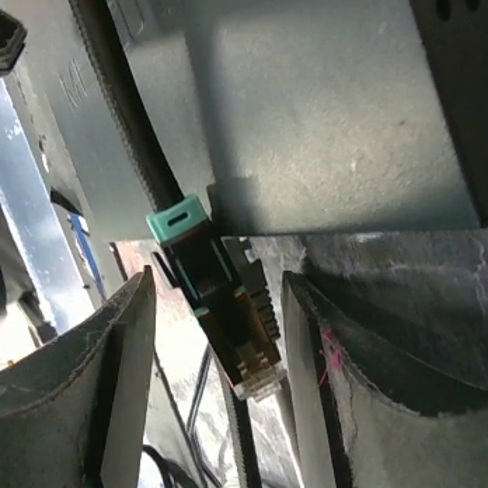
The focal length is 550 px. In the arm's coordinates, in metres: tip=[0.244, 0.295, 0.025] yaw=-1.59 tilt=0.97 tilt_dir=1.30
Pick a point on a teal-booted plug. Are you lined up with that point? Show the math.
Teal-booted plug: at (227, 314)
Going straight down, the gripper lands at: (274, 259)
Offset right in the image ≈ 0.026 m, after correcting for the viewing angle (in raw pixels, the point is left of the landing spot)
Offset up in the image ≈ 0.022 m, after correcting for the viewing angle (in raw pixels, the point is below the landing spot)
Image right, in the arm's axes = (cos(yaw), sin(yaw)) = (cos(-1.59), sin(-1.59)) = (-0.019, -1.000)
Image up, in the arm's axes = (-sin(yaw), cos(yaw)) = (1.000, -0.019)
Move = offset right · image right + offset up · image up = 0.026 · (-0.019, -1.000) + 0.022 · (1.000, -0.019) = (0.022, -0.026) m
Goal = tip + move = (0.244, 0.295) + (0.022, -0.026) = (0.266, 0.269) m
Length of the move = √(0.022² + (-0.026)²) = 0.034 m
Lined up (within 0.02 m)? 0.034 ≥ 0.02, so no
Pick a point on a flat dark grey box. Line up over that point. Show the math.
Flat dark grey box: at (342, 55)
Going straight down, the gripper lands at: (274, 259)
Offset right in the image ≈ 0.043 m
Offset up in the image ≈ 0.082 m
Image right, in the arm's axes = (cos(yaw), sin(yaw)) = (cos(-1.59), sin(-1.59)) = (-0.019, -1.000)
Image up, in the arm's axes = (-sin(yaw), cos(yaw)) = (1.000, -0.019)
Move = offset right · image right + offset up · image up = 0.043 · (-0.019, -1.000) + 0.082 · (1.000, -0.019) = (0.081, -0.045) m
Goal = tip + move = (0.244, 0.295) + (0.081, -0.045) = (0.325, 0.250) m
Length of the move = √(0.081² + (-0.045)²) = 0.093 m
Lined up to begin with (within 0.02 m)? 0.093 ≥ 0.02, so no
